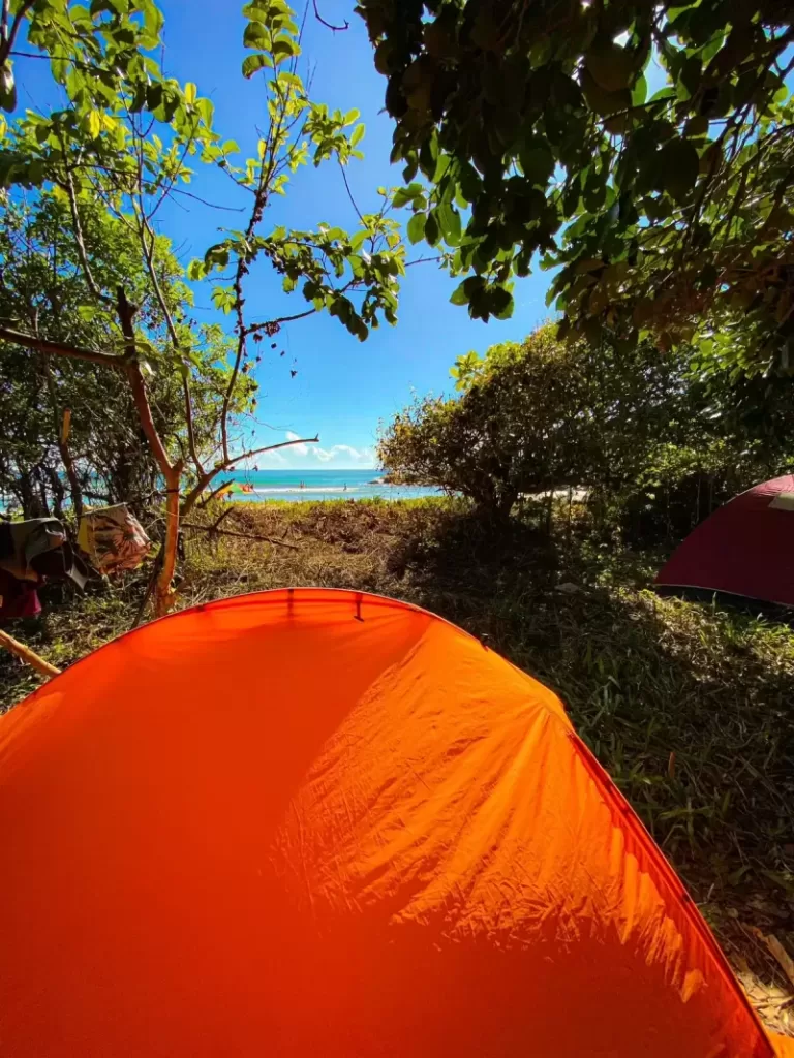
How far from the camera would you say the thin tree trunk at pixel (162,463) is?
2.66 m
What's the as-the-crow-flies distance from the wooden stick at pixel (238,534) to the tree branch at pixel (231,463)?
0.38 m
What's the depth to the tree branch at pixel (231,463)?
2.70 m
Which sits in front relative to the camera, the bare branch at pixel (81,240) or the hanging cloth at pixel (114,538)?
the bare branch
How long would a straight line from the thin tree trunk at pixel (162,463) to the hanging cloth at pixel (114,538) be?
0.83 m
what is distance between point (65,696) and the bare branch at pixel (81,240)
2.36 m
